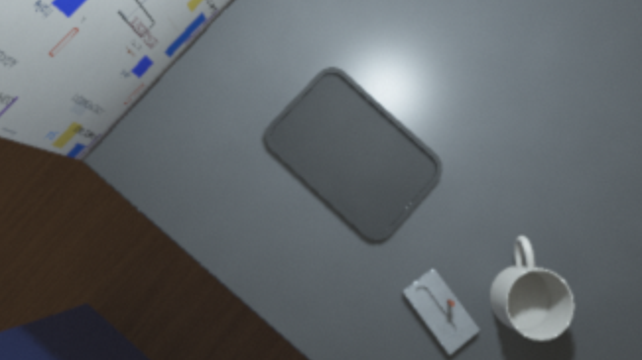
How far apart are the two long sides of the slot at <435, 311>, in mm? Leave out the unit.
21

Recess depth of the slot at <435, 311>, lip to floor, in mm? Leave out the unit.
5

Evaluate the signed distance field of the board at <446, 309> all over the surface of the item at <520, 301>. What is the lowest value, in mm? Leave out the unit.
30

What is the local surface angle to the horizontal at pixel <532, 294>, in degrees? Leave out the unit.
0

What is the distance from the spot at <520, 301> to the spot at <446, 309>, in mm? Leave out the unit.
102

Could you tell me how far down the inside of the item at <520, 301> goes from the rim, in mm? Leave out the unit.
67

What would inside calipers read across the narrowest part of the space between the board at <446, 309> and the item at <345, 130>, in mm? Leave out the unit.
69

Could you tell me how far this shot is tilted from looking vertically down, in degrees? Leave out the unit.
4

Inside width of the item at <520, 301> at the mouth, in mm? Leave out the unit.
80

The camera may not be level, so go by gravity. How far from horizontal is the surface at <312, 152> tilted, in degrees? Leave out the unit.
0

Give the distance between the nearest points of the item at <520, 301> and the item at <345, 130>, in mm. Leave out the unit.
124

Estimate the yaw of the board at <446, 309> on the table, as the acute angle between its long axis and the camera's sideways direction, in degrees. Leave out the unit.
54

